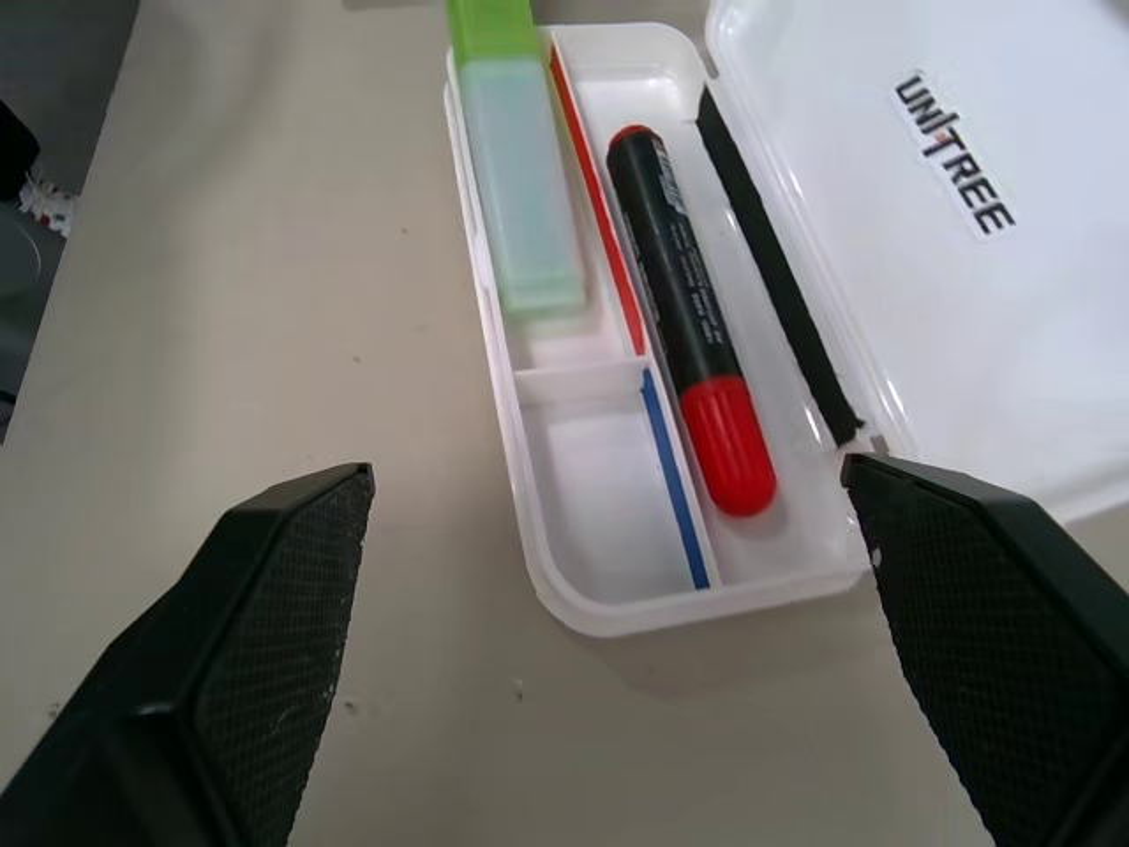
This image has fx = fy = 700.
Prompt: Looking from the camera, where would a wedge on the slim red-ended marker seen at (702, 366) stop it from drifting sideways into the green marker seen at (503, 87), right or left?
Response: left

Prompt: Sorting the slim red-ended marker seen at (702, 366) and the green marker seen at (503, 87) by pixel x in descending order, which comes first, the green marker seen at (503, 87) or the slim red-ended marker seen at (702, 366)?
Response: the slim red-ended marker

